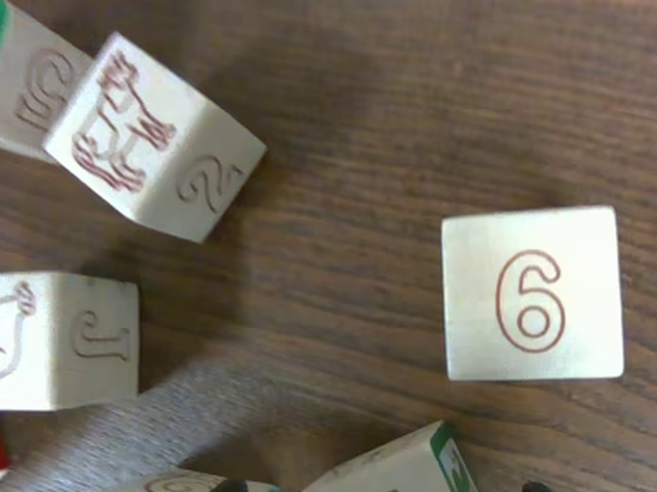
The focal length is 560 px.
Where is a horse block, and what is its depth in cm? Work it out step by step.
Pixel: (156, 140)
Opposite edges: (110, 204), (194, 87)
Size in the image = sqrt((194 - 110)**2 + (204 - 87)**2) = 144 px
Physical size ~ 3.0 cm
Distance = focal length * physical size / size in the image = 560 * 3.0 / 144 = 11.7 cm
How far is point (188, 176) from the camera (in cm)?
12.2
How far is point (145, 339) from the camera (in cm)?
14.8
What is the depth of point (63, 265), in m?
0.155
